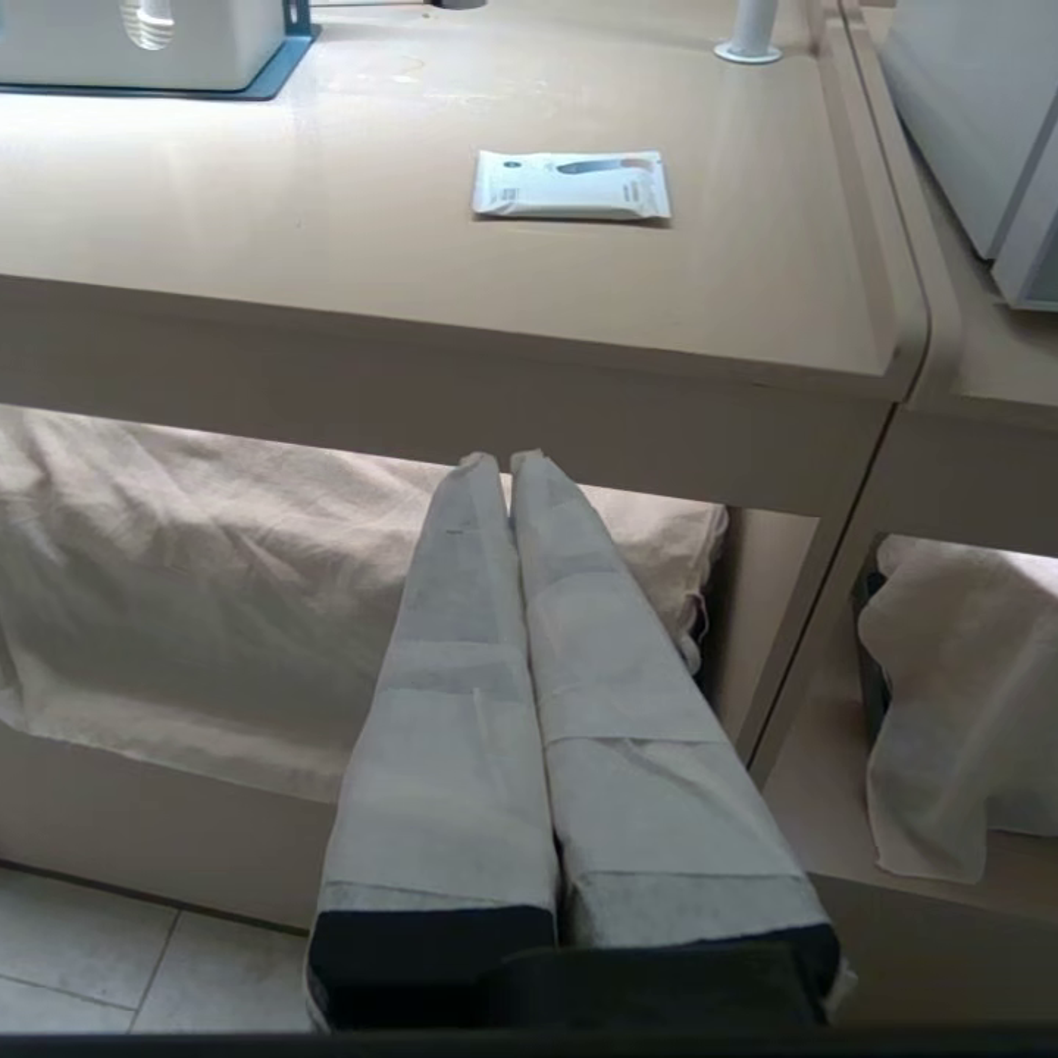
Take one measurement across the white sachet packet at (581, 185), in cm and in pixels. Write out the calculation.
Real size ≈ 12.4 cm
Opposite edges: (475, 185), (666, 185)
Size in pixels = 666 - 475 = 191 px
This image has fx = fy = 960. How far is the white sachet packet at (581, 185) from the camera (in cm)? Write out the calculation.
Distance = focal length · real size / size in pixels = 960 · 12.4 / 191 = 62.3 cm
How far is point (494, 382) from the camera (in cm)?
53.0
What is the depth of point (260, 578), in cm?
87.3
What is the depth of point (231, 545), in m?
0.88
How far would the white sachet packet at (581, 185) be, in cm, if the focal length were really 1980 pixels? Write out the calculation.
Distance = focal length · real size / size in pixels = 1980 · 12.4 / 191 = 128.5 cm
